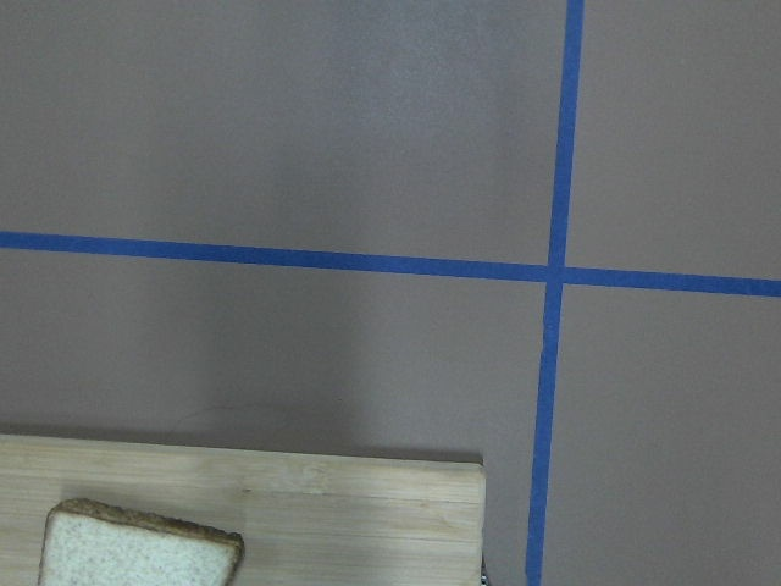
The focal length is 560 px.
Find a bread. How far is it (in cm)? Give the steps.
Location: (99, 543)
Edges: (44, 542), (242, 542)
Apparent size = 242 - 44 = 198 px
Real size ~ 10.9 cm
Depth = focal length * real size / apparent size = 560 * 10.9 / 198 = 30.8 cm
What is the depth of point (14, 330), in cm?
34.2
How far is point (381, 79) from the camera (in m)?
0.336
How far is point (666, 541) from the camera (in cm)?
33.7
